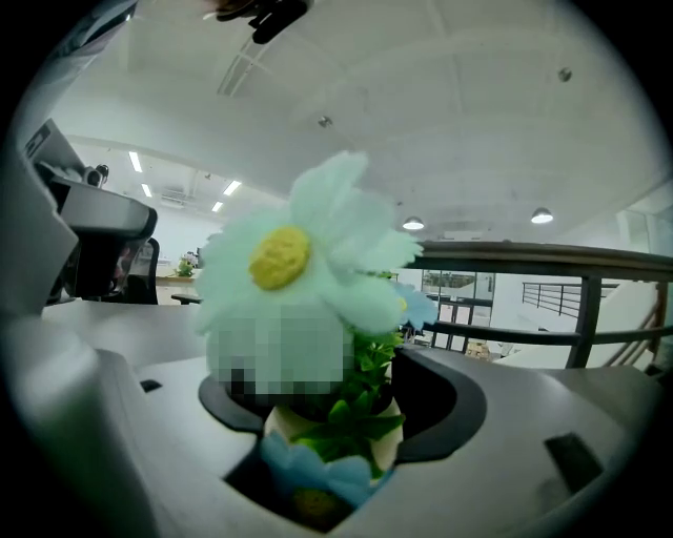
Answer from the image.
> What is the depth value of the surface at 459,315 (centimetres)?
658.6 centimetres
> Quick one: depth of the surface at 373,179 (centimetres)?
402.9 centimetres
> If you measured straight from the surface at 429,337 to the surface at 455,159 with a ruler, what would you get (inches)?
328.8 inches
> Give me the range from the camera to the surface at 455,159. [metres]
2.676 metres
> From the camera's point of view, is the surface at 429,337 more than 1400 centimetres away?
nope
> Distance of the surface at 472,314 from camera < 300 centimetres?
nope
